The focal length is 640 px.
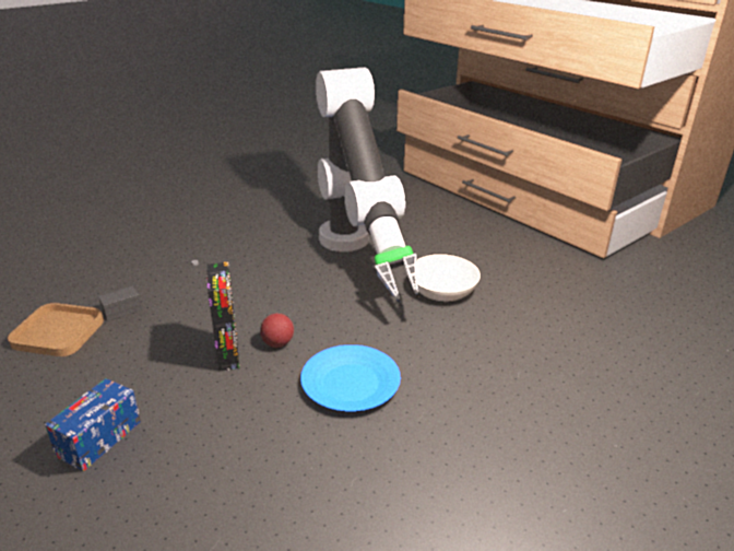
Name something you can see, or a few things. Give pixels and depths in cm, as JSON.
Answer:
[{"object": "block", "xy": [120, 303], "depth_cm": 132.6}, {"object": "box", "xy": [223, 316], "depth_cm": 113.4}, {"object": "tray", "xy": [56, 329], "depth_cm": 129.6}, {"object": "plate", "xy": [351, 377], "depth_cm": 118.0}]

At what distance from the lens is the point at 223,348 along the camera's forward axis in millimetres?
1169

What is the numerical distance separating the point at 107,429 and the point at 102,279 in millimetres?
552

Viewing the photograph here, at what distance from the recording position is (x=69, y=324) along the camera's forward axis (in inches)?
51.67

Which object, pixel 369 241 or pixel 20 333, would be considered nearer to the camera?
pixel 20 333

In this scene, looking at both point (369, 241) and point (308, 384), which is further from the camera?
point (369, 241)

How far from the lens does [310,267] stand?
1524mm

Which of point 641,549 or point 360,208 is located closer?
point 641,549

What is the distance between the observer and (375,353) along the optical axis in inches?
48.02

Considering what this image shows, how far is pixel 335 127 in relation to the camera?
1445 mm

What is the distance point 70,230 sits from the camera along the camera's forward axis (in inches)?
65.92

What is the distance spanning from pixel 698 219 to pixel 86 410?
1.597 m

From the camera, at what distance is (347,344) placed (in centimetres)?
127.0

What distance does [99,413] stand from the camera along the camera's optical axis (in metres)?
0.995

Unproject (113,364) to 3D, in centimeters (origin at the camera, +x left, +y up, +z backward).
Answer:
(48.6, -17.0, -120.9)

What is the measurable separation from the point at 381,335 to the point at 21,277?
2.833ft

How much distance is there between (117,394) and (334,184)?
70.0cm

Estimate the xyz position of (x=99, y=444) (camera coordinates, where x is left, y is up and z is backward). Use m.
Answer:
(0.425, -0.268, -1.005)
